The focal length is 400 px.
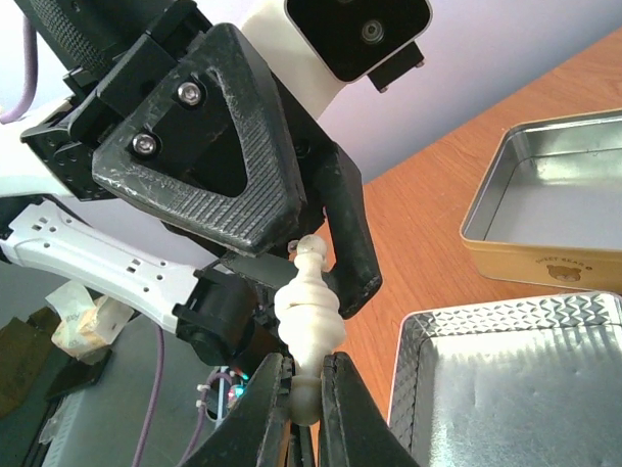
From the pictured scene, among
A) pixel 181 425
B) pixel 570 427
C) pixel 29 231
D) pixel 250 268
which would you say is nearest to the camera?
pixel 250 268

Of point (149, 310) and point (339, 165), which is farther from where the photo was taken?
point (149, 310)

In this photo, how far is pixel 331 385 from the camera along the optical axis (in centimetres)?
7.5

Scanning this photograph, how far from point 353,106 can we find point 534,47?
0.30m

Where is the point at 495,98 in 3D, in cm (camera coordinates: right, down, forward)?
(31.4, -22.9, 67.8)

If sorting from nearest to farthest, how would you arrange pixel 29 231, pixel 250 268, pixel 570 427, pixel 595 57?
1. pixel 250 268
2. pixel 570 427
3. pixel 29 231
4. pixel 595 57

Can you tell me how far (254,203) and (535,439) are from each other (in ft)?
1.03

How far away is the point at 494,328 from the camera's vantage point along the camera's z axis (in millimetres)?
365

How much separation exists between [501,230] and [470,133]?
0.22 metres

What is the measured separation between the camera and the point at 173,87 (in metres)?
0.12

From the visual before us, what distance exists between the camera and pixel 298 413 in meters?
0.08

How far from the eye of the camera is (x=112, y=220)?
710 mm

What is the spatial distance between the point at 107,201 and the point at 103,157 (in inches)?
25.28

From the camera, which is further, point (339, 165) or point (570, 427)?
point (570, 427)

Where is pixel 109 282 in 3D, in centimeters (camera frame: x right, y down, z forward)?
(-20.5, 5.0, 40.2)

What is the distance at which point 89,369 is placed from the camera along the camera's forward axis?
758 mm

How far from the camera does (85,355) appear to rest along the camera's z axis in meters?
0.80

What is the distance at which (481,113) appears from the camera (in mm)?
620

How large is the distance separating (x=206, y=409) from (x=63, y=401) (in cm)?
42.3

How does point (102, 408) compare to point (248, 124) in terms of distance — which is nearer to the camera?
point (248, 124)

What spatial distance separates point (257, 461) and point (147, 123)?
104 mm

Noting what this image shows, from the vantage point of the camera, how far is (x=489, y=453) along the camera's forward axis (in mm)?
305

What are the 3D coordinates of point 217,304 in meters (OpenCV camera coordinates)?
(-0.099, 0.074, 0.420)
